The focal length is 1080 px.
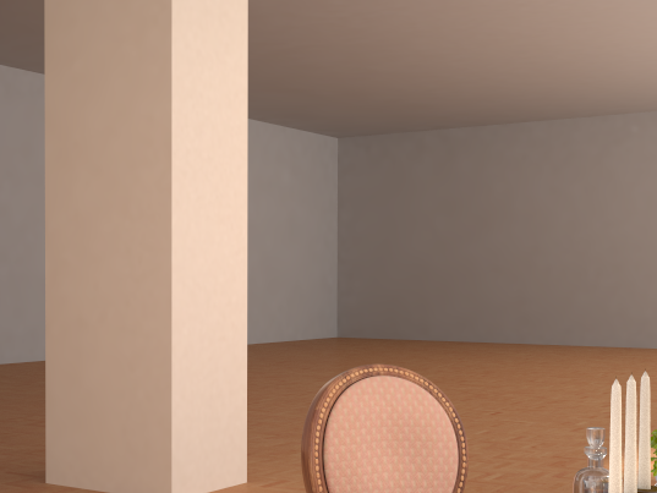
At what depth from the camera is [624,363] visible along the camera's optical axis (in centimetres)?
1507

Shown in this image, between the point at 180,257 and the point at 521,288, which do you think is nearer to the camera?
the point at 180,257

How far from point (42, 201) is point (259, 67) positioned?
140 inches

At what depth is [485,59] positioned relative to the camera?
14.4 metres

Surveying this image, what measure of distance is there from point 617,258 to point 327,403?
57.3 feet

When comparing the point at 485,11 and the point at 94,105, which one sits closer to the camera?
the point at 94,105

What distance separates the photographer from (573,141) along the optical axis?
19513 millimetres

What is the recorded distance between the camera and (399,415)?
91.6 inches

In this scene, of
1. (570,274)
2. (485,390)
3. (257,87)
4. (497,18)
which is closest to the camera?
(485,390)

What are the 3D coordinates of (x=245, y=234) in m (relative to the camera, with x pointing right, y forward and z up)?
(-0.46, 5.96, 0.07)

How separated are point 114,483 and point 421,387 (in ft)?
11.7

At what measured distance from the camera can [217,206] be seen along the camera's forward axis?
574 centimetres

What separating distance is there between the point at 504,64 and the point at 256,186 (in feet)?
20.2

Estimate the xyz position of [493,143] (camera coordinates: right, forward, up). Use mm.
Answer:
(3017, 20285, 1873)

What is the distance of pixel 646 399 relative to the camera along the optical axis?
138cm

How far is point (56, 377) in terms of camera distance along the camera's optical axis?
5.80 meters

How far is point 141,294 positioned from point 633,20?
8507 mm

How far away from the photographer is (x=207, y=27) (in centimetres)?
570

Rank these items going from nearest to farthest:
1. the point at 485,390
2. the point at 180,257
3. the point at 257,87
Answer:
the point at 180,257, the point at 485,390, the point at 257,87

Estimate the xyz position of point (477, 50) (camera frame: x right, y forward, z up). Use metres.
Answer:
(1.85, 13.83, 2.43)

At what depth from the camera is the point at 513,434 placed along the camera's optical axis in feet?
26.1

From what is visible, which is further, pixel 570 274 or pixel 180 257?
pixel 570 274

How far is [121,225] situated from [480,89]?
11.7m
